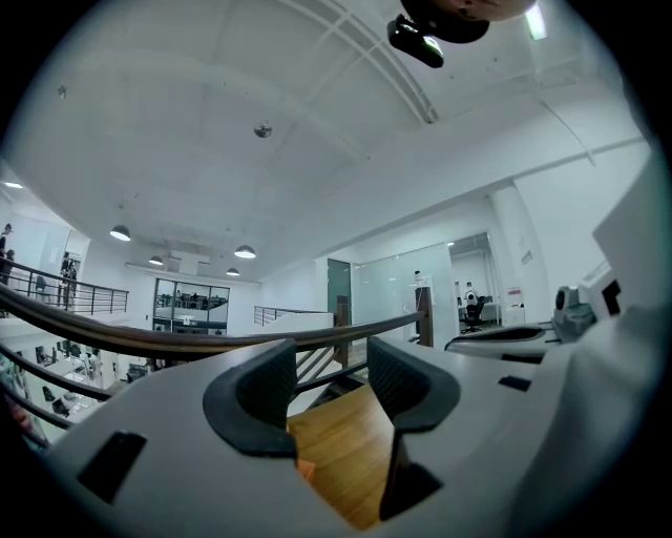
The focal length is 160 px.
Q: Which is closer to where the photo was taken from, the surface at (421,337) or the surface at (229,239)? Return JSON.
A: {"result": "surface at (421,337)"}
Q: Which is closer to where the photo was taken from, the surface at (431,277) or the surface at (202,296)? Return JSON.
A: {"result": "surface at (431,277)"}
Q: Which is closer to where the photo was taken from, the surface at (228,278) or the surface at (297,163)? Return JSON.
A: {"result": "surface at (297,163)"}
Q: What is the Euclidean distance between the surface at (228,278) and the surface at (202,296), in metres? Return JSON.
A: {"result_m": 1.26}
Q: Need depth of the surface at (224,219) from the camera. (Unit: metres) Return JSON.
A: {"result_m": 3.69}
